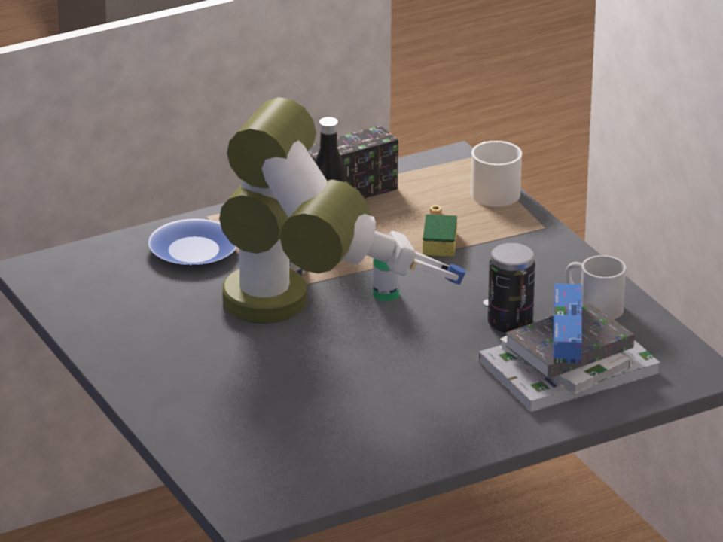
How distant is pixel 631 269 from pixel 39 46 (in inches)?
47.91

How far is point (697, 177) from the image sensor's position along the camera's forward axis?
18.192 feet

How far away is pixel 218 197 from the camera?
5872 millimetres

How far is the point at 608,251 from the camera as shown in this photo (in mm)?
5908

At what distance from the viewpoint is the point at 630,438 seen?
601.1 centimetres

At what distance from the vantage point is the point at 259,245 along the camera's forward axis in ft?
16.63

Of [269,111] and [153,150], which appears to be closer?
[269,111]

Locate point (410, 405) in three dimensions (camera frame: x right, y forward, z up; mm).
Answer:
(80, 4926, -217)

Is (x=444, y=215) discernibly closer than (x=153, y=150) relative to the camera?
Yes

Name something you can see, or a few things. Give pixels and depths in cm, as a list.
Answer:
- mug (602, 283): 511.2 cm
- cylinder (456, 272): 500.2 cm

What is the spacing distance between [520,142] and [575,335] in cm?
251.1

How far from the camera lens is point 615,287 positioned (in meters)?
5.12

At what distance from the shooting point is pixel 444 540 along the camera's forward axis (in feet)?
19.62

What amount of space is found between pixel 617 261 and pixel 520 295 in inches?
7.82

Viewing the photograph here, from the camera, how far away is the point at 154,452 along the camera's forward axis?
480.7 centimetres

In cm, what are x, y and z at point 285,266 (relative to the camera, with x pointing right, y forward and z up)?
(-12.8, 513.9, 0.7)

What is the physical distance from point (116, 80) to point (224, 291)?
0.65 metres

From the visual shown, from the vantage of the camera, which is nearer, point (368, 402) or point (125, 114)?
point (368, 402)
